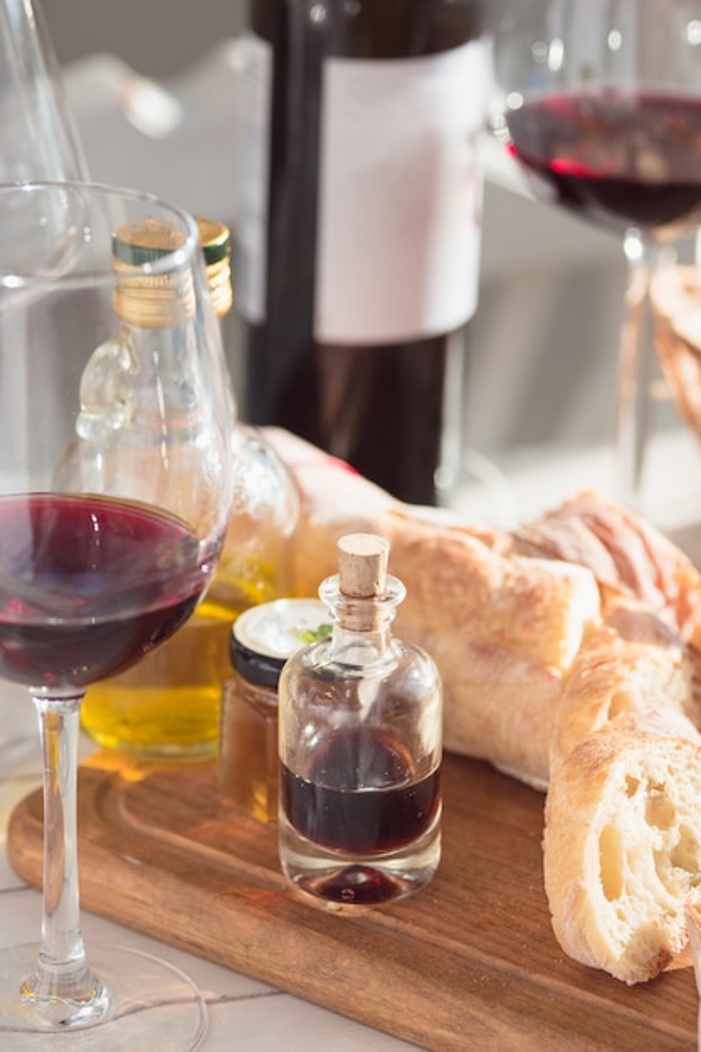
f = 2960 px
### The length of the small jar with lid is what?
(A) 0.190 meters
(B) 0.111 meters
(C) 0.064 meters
C

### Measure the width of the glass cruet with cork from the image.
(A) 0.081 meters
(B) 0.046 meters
B

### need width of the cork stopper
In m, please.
0.013 meters

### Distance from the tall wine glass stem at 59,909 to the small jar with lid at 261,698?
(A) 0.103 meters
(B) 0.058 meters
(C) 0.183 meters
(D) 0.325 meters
A

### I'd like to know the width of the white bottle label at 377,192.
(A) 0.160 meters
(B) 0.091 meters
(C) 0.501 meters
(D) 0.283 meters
B

